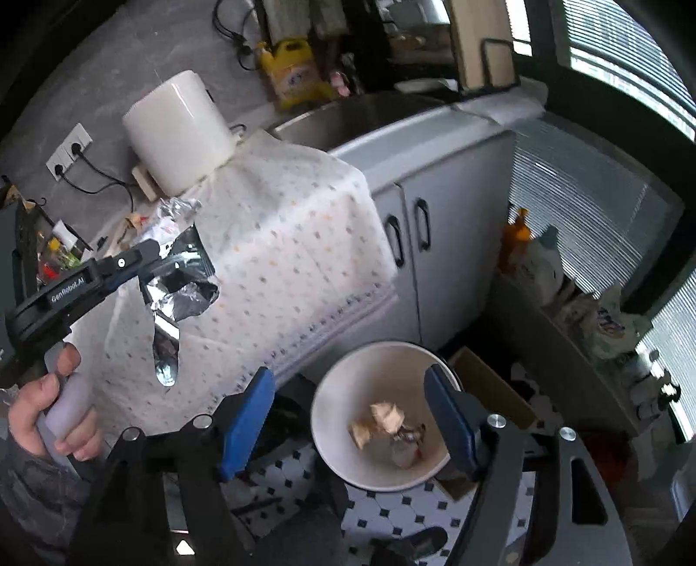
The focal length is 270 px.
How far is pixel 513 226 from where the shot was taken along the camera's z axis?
25.38 inches

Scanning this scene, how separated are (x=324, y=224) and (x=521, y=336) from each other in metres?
0.871

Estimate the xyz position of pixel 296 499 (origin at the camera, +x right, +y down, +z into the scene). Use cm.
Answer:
(-21.5, 84.0, 87.2)

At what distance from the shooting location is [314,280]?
14.78 inches

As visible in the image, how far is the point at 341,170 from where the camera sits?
31.5 centimetres

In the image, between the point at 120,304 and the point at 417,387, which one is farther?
the point at 417,387

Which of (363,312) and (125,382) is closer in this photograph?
(125,382)

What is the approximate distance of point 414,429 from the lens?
511 mm

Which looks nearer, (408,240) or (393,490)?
(393,490)

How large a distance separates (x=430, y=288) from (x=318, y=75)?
2.212ft

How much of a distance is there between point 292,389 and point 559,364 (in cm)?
85.6

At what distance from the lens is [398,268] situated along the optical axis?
500 millimetres

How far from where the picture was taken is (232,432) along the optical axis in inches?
2.76

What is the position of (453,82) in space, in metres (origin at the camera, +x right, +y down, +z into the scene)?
(0.208, -0.423, 0.367)

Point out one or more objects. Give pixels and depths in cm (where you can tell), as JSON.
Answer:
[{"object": "sink", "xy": [348, 113], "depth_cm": 59.7}, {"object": "foil wrapper", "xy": [182, 291], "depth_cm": 20.3}, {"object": "window", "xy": [587, 192]}, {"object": "cardboard box", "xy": [491, 383], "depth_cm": 60.0}, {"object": "white bin", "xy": [324, 392], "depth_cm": 42.4}]

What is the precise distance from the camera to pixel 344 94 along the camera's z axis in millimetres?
462

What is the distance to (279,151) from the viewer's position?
41.7cm

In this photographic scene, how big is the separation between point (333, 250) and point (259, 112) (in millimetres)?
603
